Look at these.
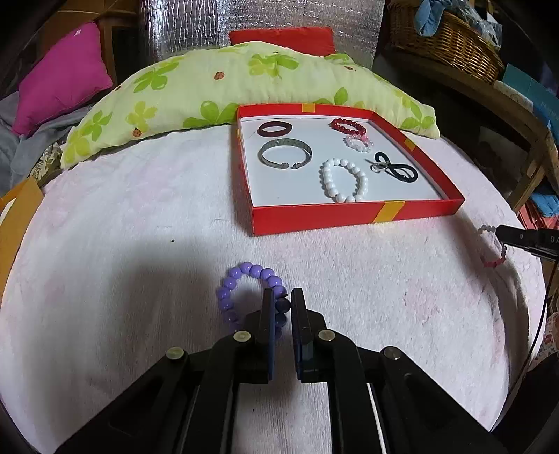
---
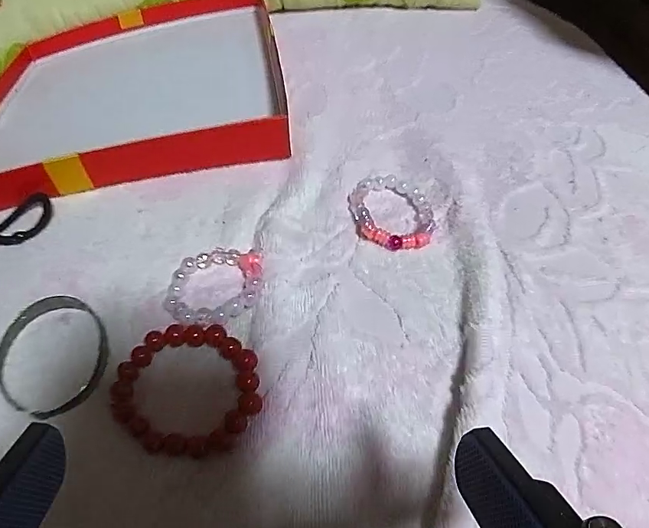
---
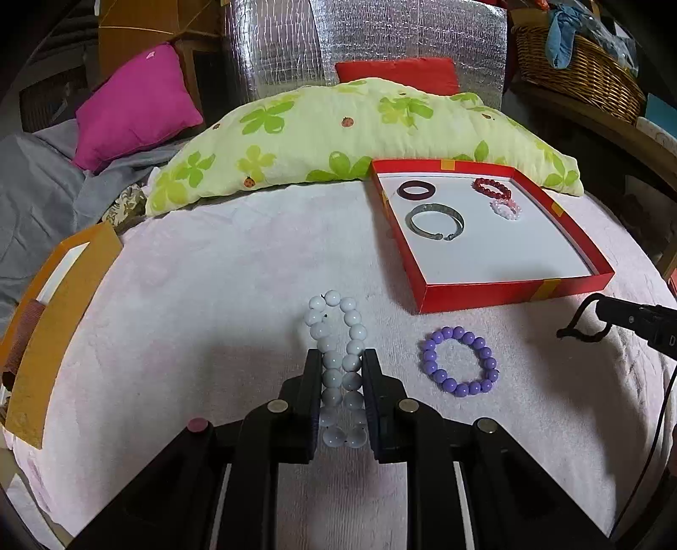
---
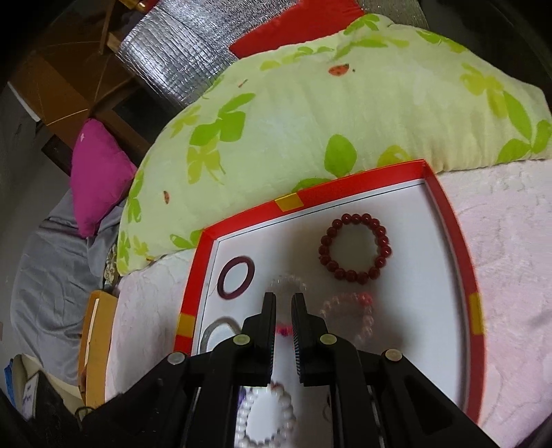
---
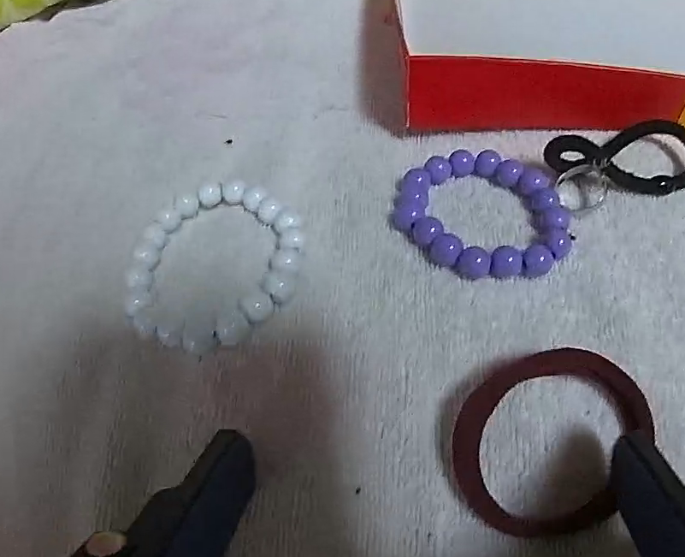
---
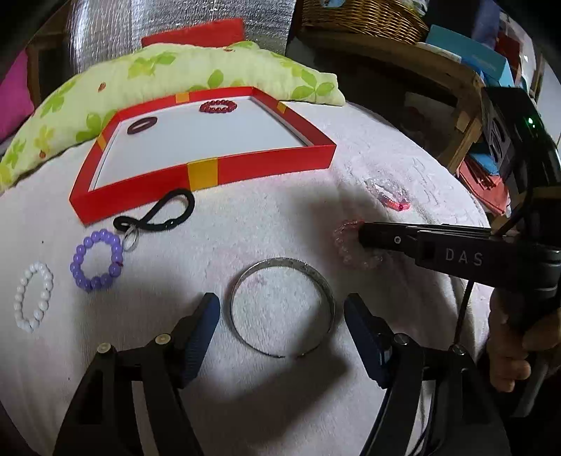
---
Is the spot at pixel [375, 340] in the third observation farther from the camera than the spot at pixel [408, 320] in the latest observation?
yes
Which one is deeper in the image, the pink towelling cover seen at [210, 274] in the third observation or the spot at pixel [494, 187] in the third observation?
spot at pixel [494, 187] in the third observation
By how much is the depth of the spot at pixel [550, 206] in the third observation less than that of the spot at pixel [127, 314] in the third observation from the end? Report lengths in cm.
9.0
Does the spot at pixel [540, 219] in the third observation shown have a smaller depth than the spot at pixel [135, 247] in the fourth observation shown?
yes
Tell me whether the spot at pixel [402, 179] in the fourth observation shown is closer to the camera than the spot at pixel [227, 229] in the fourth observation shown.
yes
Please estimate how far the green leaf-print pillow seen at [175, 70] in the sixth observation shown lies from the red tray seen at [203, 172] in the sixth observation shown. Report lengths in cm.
29.9
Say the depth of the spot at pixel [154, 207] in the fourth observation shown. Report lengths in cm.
28.0
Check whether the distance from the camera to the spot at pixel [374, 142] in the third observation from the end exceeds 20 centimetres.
no
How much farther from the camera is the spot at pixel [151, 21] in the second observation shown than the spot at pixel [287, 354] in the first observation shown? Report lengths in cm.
30.4
